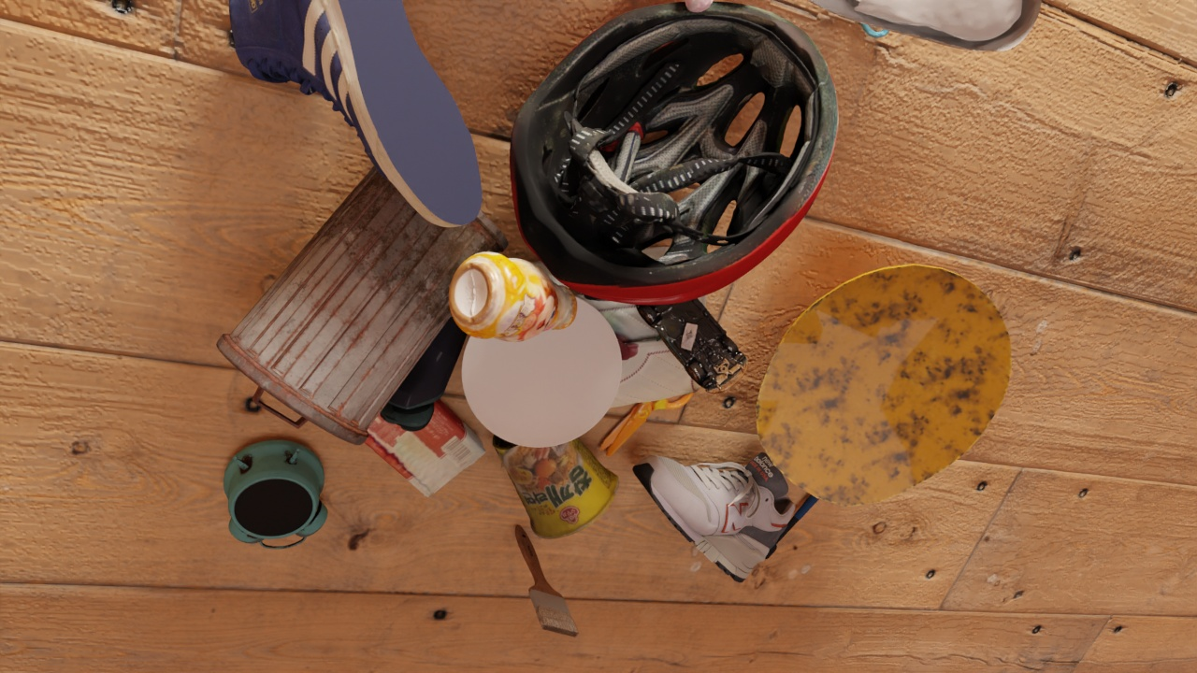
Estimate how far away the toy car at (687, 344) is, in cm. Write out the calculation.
Edges: (650, 305), (718, 389)
True size across the line of sight ≈ 9.2 cm
Size in the image = √((718 − 650)² + (389 − 305)²) = 108 px
Focal length ≈ 860 px
Depth = focal length × true size ÷ size in the image = 860 × 9.2 ÷ 108 = 73.3 cm
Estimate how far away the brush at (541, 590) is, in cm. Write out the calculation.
Edges: (516, 524), (563, 634)
True size across the line of sight ≈ 12.1 cm
Size in the image = √((563 − 516)² + (634 − 524)²) = 120 px
Depth = focal length × true size ÷ size in the image = 860 × 12.1 ÷ 120 = 86.7 cm
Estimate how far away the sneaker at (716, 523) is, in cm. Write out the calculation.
Edges: (648, 458), (753, 570)
True size across the line of sight ≈ 16.8 cm
Size in the image = √((753 − 648)² + (570 − 458)²) = 154 px
Depth = focal length × true size ÷ size in the image = 860 × 16.8 ÷ 154 = 93.8 cm
